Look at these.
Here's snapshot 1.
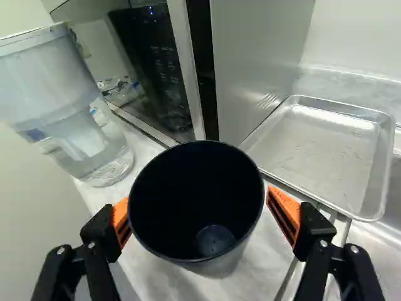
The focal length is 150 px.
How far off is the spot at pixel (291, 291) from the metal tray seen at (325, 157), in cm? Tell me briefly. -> roughly 24.9 centimeters
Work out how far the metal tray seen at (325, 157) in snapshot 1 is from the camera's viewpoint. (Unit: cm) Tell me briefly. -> Looks like 30.3 centimeters.
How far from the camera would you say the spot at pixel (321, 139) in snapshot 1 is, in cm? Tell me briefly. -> Maybe 34.2 centimeters.
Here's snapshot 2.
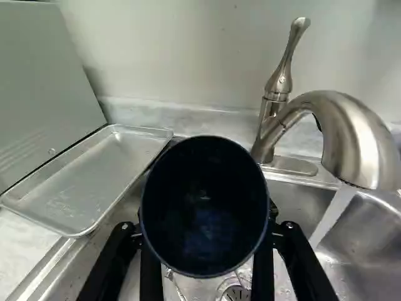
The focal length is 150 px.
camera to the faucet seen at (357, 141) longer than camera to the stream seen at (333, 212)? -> nope
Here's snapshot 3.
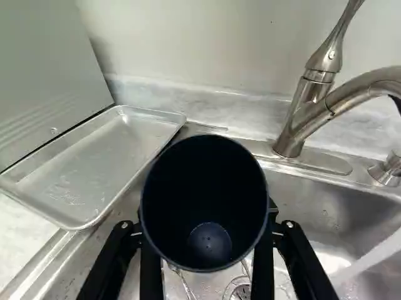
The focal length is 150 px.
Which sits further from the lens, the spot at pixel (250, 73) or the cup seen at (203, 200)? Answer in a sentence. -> The farther one is the spot at pixel (250, 73).
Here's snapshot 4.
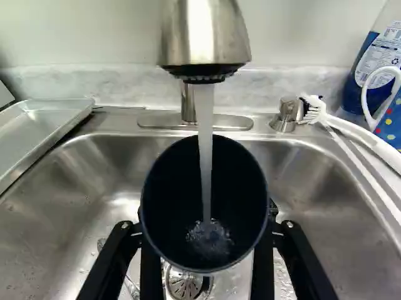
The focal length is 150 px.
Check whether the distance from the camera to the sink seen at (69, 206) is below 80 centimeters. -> yep
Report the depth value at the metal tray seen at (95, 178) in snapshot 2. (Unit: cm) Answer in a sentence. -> Its depth is about 33.7 centimeters.
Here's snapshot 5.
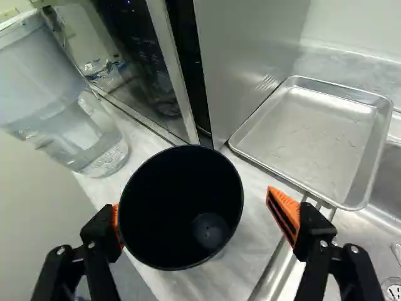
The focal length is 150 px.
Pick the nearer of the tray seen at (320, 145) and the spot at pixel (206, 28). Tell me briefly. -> The spot at pixel (206, 28), I think.
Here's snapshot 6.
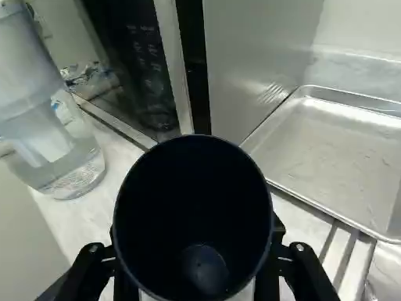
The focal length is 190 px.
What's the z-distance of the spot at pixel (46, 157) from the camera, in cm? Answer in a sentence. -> I'd say 24.6 centimeters.
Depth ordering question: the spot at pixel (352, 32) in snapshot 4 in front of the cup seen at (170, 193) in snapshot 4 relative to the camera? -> nope
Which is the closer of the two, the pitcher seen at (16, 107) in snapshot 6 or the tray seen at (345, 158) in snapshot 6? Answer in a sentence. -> The pitcher is nearer.
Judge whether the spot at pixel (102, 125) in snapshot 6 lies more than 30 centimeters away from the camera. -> yep
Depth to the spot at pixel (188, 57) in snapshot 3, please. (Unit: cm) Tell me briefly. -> 36.0 centimeters or so.
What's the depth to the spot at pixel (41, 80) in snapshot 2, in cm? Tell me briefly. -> About 30.3 centimeters from the camera.
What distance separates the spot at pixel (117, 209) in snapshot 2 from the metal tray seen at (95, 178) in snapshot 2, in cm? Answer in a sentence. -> My estimate is 10.8 centimeters.
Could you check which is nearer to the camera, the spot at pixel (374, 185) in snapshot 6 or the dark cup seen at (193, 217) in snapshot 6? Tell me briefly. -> Going with the dark cup seen at (193, 217) in snapshot 6.
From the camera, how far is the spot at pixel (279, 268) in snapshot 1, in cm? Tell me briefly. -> Maybe 19.0 centimeters.
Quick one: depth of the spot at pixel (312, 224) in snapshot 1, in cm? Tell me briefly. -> Estimated at 10.8 centimeters.
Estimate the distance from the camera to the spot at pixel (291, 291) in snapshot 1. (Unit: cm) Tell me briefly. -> About 17.4 centimeters from the camera.
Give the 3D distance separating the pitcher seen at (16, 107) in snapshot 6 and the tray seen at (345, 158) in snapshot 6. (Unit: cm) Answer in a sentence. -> I get 46.1 centimeters.
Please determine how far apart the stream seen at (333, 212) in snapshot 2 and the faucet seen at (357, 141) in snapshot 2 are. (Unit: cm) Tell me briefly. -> 7.3 centimeters
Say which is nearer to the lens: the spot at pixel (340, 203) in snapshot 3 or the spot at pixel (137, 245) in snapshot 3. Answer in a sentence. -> The spot at pixel (137, 245) in snapshot 3 sits closer.
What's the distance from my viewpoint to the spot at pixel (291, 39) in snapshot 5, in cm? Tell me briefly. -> Around 31.4 centimeters.
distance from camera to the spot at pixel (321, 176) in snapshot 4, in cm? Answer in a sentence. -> That's 28.5 centimeters.
